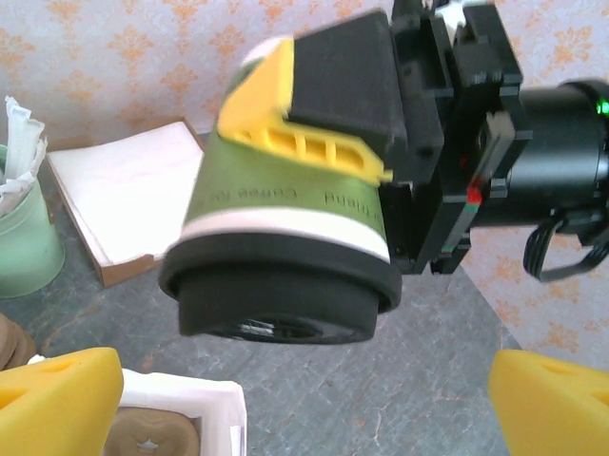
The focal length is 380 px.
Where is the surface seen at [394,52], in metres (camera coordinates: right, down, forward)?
(0.033, -0.062, 0.130)

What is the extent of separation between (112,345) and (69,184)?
0.22 metres

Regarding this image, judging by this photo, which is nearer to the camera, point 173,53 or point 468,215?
point 468,215

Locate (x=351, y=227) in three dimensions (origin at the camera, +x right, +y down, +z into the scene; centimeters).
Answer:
(1.6, 0.0, 11.4)

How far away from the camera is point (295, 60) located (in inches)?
4.95

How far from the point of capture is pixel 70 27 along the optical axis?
450mm

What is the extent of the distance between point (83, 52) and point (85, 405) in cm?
53.7

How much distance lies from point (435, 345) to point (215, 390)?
46.8 cm

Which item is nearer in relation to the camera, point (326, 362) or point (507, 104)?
point (507, 104)

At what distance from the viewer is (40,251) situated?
415mm

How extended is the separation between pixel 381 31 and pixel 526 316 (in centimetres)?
72.5

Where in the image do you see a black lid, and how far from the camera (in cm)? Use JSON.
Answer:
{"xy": [281, 284], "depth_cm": 10.5}

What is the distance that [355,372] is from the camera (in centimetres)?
53.2

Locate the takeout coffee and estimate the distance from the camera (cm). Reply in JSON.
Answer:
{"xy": [286, 218], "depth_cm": 10.9}

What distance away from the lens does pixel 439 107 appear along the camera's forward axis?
12.4 centimetres

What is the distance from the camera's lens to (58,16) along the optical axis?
43.5 centimetres

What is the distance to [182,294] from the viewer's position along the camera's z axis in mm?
121

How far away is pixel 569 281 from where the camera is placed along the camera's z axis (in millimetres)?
614
